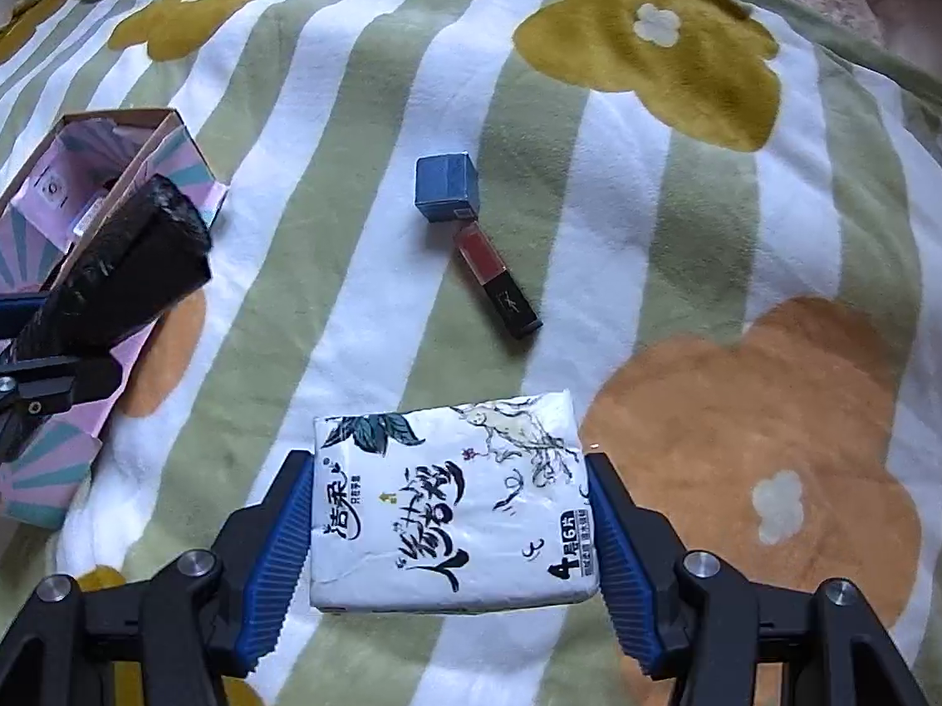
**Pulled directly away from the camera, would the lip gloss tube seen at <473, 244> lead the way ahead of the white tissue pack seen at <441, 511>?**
Yes.

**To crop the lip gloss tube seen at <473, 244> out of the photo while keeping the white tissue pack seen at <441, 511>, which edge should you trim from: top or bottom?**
Top.

